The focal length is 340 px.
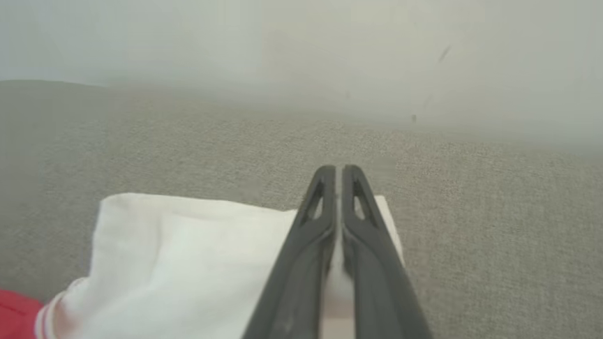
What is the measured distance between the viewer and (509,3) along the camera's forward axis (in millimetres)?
267

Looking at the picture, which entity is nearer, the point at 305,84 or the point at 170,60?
the point at 305,84

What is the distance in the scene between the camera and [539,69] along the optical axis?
292 mm

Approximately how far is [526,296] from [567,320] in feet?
0.06

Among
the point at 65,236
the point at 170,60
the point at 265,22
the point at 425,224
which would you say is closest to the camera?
the point at 425,224

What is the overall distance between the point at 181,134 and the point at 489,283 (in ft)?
0.83

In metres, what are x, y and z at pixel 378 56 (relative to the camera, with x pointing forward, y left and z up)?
(0.371, -0.087, 0.129)

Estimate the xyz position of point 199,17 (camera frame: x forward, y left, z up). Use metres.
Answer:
(0.463, 0.137, 0.206)

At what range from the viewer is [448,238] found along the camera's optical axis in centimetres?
18.3

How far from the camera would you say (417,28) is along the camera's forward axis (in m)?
0.33

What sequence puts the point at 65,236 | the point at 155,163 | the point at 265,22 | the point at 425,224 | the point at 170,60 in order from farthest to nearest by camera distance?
the point at 170,60, the point at 265,22, the point at 155,163, the point at 65,236, the point at 425,224

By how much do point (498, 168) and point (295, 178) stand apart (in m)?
0.14

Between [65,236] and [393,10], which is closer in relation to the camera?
[65,236]

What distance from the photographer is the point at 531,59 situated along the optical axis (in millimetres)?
290

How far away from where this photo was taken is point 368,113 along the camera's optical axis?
1.429ft

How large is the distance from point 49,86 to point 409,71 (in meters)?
0.43

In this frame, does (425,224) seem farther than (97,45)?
No

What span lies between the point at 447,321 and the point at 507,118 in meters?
0.28

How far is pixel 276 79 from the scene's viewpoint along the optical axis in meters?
0.47

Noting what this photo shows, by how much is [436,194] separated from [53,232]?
0.25 m

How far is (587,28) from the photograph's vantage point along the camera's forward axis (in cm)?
24.9

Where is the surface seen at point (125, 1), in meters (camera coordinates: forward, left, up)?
(0.506, 0.255, 0.246)

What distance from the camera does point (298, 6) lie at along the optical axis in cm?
37.8
